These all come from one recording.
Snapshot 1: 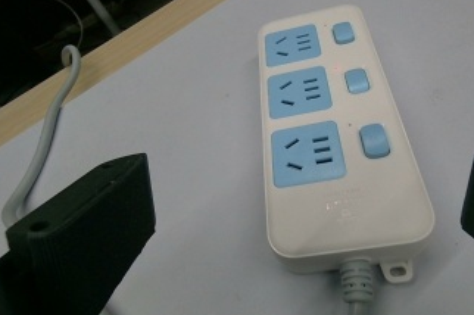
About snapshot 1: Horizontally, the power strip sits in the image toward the right.
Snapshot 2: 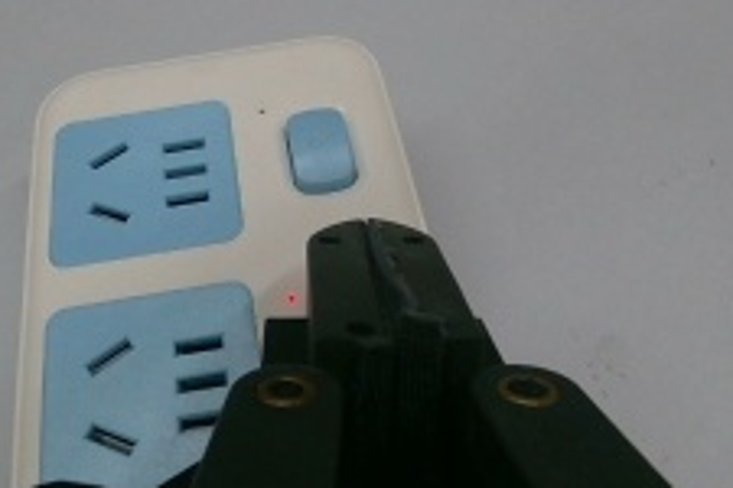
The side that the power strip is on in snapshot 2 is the left.
